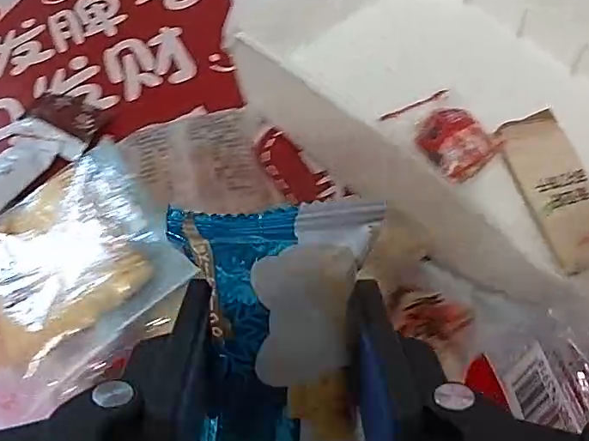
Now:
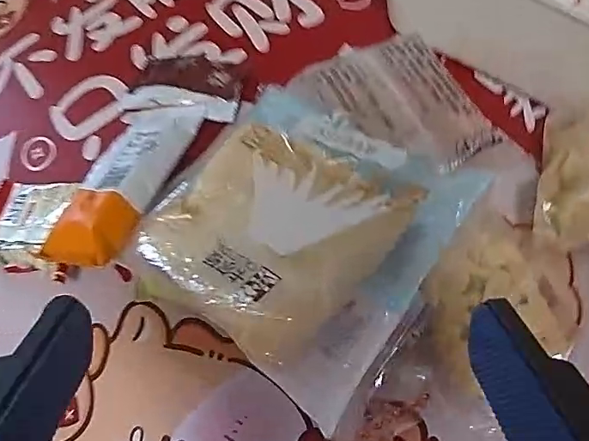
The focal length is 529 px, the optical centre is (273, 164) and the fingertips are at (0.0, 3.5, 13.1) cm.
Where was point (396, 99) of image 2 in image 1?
[185, 171]
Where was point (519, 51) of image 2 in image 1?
[326, 144]
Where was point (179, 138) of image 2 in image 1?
[33, 168]
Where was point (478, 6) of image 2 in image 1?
[291, 97]
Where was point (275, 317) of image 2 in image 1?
[25, 324]
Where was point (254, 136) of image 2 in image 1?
[70, 181]
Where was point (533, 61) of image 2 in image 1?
[337, 155]
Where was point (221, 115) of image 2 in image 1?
[70, 154]
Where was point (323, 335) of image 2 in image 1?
[61, 347]
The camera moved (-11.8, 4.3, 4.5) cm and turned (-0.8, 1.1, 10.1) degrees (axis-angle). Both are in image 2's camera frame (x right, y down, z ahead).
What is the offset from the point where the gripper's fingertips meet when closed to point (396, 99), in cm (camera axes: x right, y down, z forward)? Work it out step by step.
Match in image 1: (185, 171)
Lens distortion: small
With the camera's turn undone = (185, 171) rotated by (0.8, -1.1, -10.1) degrees = (177, 180)
Shift in x = 177 - 396 = -219 px
Pixels from centre = 177 - 273 = -96 px
Depth = (focal length * move right - pixels from centre * move ahead) / shift = (529 * (-11.8) - (-96) * 4.5) / (-219) = (-6242.2 - (-432)) / (-219) = -5810.2 / (-219) = 26.5 cm
Right of the camera = (x - centre x) * depth / focal length = (396 - 273) * 26.5 / 529 = 6.2 cm
Down from the camera = (y - centre y) * depth / focal length = (99 - 164) * 26.5 / 529 = -3.3 cm
From the fingertips = (right, down, depth) - fingertips = (6.2, -3.3, 26.5) - (0.0, 3.5, 13.1) = (6.2, -6.8, 13.4) cm
Would the fingertips close on that exact spot? no
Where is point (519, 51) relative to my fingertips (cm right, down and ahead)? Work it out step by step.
Match in image 1: (326, 144)
Lens distortion: too large to triangulate
Depth by eye ≈ 27.5 cm
Right of the camera ≈ 14.1 cm
Down from the camera ≈ -6.5 cm
From the fingertips = (right, down, depth) - fingertips = (14.1, -6.5, 27.5) - (0.0, 3.5, 13.1) = (14.1, -10.0, 14.4) cm
Would the fingertips close on that exact spot? no
